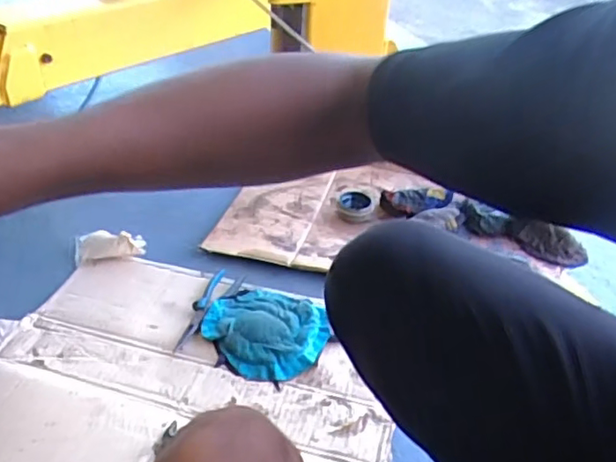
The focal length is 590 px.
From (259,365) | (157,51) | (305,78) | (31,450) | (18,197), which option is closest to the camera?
(18,197)

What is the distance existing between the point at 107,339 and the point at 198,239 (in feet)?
0.915

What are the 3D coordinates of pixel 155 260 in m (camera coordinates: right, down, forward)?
(-0.280, 0.054, 1.086)

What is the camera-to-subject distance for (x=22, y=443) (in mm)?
754

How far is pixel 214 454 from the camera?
0.765 feet

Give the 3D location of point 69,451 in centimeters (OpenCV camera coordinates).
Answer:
(-30.5, 28.2, 75.5)

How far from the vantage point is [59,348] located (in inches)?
34.55

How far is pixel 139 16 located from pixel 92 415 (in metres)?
0.662

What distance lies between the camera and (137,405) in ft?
2.659

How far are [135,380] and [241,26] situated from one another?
0.719 metres

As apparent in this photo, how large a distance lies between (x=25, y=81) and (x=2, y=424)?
45.7cm

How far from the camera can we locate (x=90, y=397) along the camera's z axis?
2.687 feet

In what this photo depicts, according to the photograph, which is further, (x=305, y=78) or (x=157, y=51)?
(x=157, y=51)

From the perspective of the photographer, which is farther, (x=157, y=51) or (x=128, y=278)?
(x=157, y=51)

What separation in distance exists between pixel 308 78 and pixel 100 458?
588mm

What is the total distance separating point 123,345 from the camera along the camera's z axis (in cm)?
89.2

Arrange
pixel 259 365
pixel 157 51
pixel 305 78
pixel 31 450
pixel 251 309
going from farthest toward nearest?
pixel 157 51
pixel 251 309
pixel 259 365
pixel 31 450
pixel 305 78

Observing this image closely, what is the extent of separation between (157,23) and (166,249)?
16.08 inches

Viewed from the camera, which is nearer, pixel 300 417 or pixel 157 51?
pixel 300 417

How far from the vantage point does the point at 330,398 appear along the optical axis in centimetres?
84.1

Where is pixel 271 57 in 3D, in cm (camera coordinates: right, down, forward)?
(-2.4, -11.6, 39.6)

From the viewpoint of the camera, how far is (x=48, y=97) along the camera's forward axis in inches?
33.01

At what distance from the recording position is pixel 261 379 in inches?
33.46
